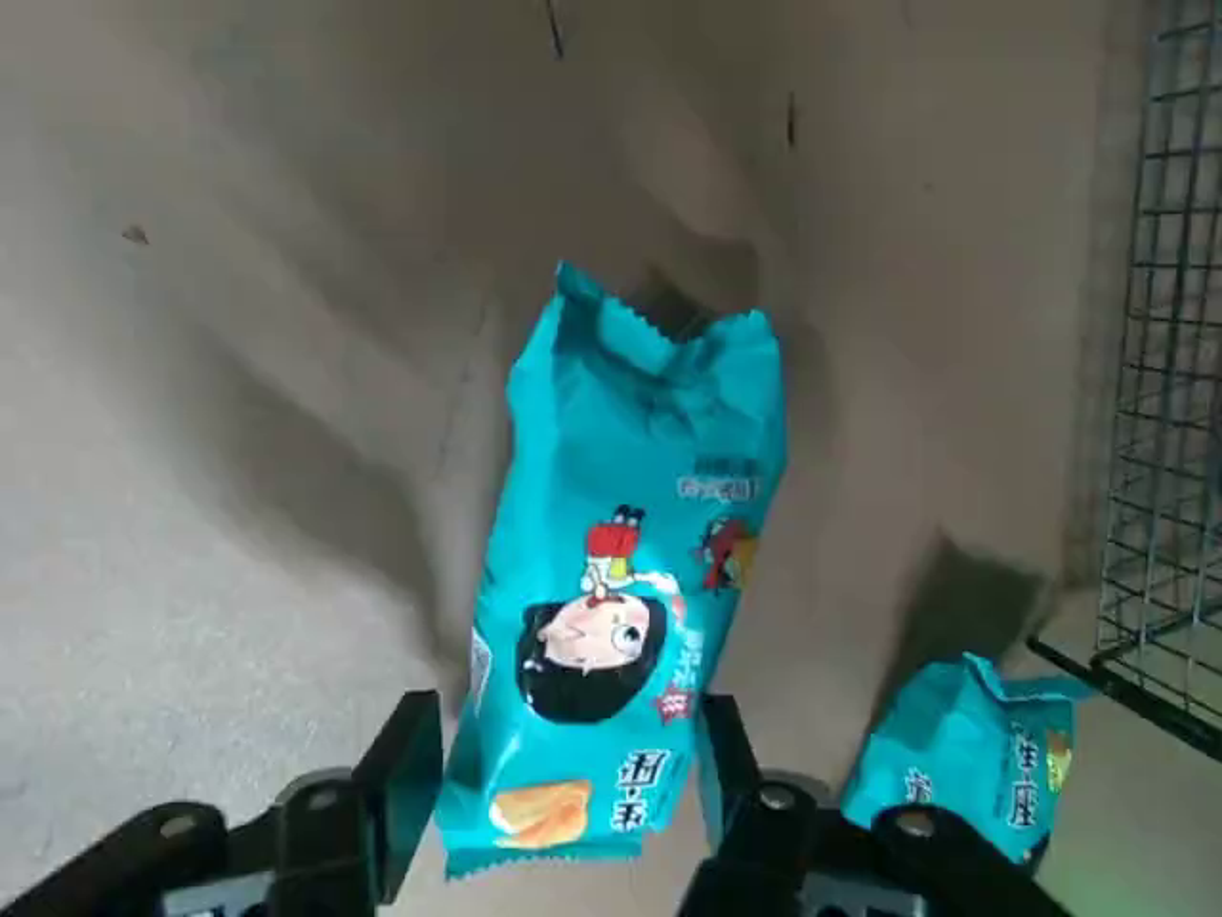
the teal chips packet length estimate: 10.5 cm
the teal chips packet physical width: 4.9 cm
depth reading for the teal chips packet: 13.3 cm
